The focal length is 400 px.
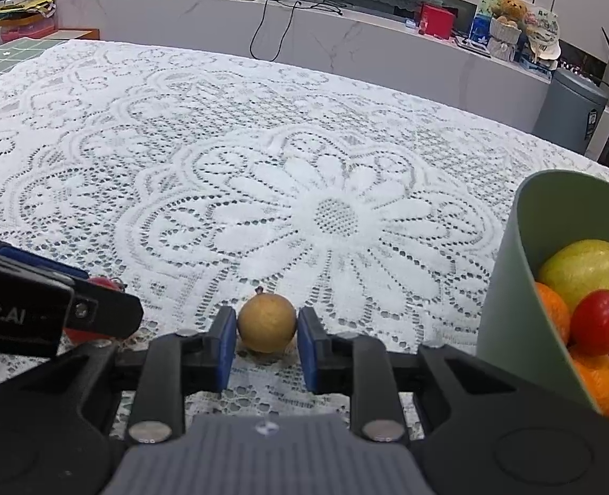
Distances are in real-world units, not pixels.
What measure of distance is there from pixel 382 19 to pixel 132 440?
1.790 meters

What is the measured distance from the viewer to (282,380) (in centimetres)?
16.2

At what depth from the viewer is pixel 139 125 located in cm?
30.0

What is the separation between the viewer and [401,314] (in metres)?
0.201

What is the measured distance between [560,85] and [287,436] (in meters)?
1.635

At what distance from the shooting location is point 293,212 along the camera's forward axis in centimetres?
24.6

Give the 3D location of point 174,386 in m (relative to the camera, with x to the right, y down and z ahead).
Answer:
(-0.025, 0.027, 0.071)

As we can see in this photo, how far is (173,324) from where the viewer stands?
17.3 cm

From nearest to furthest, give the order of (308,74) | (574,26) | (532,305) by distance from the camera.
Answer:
(532,305), (308,74), (574,26)

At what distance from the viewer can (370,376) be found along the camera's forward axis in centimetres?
8.0

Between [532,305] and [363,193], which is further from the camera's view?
[363,193]

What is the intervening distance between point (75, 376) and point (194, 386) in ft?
0.096

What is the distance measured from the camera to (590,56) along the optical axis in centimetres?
139.5

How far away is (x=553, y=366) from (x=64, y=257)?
22.1 cm

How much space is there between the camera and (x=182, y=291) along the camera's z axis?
18.7 cm

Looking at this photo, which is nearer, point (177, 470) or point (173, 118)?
point (177, 470)

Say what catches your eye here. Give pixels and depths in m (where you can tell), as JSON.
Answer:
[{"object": "brown fruit", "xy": [267, 322], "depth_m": 0.142}, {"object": "tomato", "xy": [106, 282]}, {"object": "cloth", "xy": [221, 163], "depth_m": 0.275}, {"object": "bowl", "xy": [508, 290], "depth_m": 0.124}]

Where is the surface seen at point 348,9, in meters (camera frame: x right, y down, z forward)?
(0.211, -1.028, 1.507)
